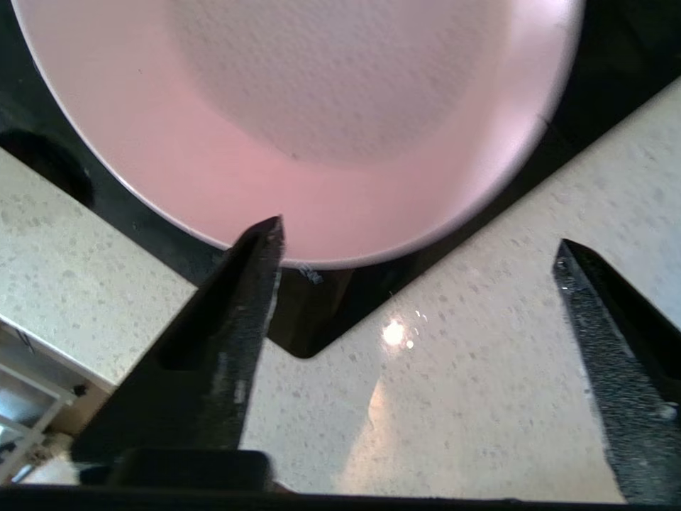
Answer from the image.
Between the surface at (464, 250) and the surface at (554, 447), the one more in the foreground is the surface at (464, 250).
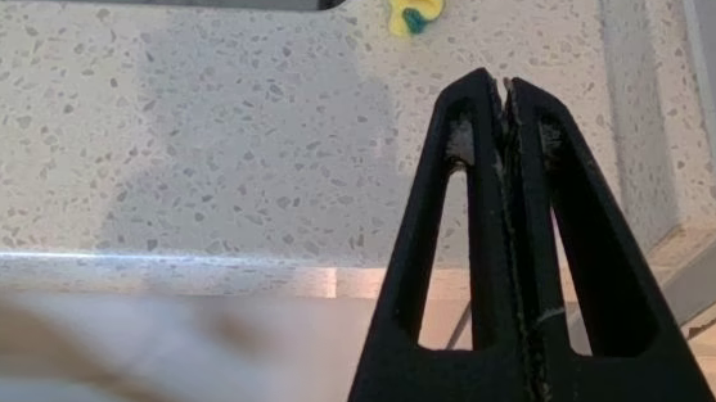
Between the surface at (666, 185) and the surface at (355, 171), the one more in the foreground is the surface at (666, 185).
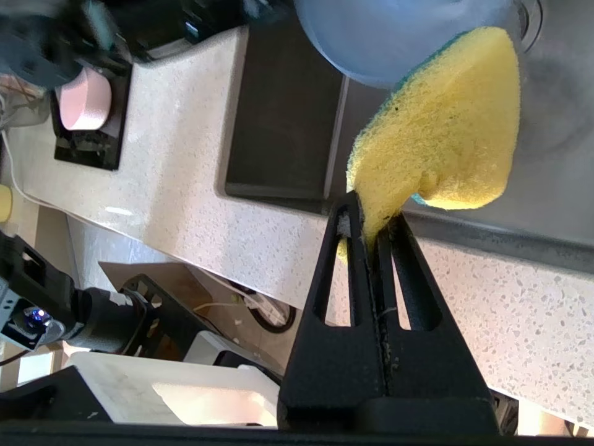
Between the surface at (262, 255) and the surface at (148, 318), the one more in the foreground is the surface at (262, 255).
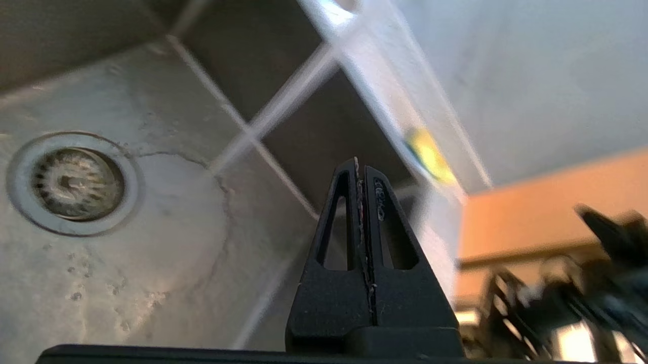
Between the surface at (443, 99) and the surface at (36, 76), the one more in the foreground is the surface at (36, 76).
